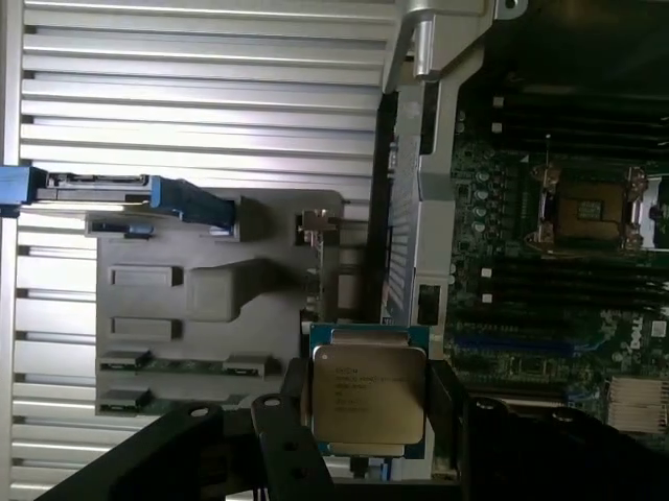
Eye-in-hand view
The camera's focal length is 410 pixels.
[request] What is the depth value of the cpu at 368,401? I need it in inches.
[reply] 5.6 inches
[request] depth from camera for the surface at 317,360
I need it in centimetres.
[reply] 14.4 centimetres
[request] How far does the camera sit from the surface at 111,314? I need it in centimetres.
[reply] 36.5 centimetres
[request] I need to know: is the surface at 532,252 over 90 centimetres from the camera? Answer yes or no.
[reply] no
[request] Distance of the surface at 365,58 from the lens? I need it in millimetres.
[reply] 359 millimetres
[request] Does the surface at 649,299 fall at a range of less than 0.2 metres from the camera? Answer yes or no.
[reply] no
